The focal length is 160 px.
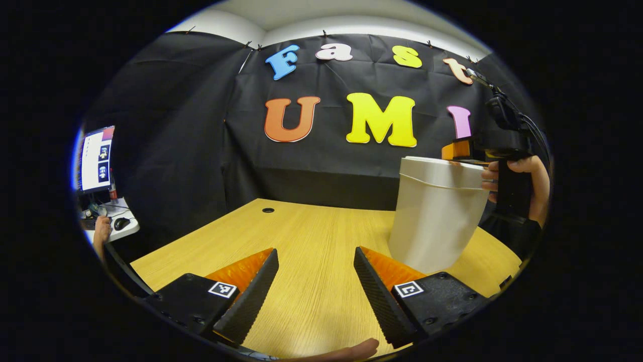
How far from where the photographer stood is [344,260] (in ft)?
1.103

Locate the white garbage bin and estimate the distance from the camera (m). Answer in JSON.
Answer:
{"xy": [434, 216], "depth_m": 0.229}

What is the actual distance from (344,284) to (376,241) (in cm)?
20.8

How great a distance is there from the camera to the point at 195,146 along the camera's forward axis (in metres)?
0.589

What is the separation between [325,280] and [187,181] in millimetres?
752

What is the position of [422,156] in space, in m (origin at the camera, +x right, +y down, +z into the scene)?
(0.485, -0.160, 0.634)

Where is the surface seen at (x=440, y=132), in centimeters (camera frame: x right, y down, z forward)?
(59.5, -30.3, 58.6)

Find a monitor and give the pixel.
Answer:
[95, 158]

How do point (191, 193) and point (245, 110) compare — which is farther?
point (245, 110)

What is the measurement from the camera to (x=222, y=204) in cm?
79.8

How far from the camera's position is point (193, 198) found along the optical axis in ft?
2.024

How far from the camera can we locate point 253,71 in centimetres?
69.0

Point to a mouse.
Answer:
[121, 223]

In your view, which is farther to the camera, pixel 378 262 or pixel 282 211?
pixel 282 211

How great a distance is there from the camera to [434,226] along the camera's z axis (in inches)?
9.10

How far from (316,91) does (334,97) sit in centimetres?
10.4

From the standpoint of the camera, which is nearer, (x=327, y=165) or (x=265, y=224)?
(x=265, y=224)

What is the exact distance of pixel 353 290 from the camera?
0.780 ft

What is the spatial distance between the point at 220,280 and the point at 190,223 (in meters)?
0.795

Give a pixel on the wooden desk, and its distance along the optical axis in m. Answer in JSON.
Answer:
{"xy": [302, 241], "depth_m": 0.413}

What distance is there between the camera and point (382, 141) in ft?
2.213
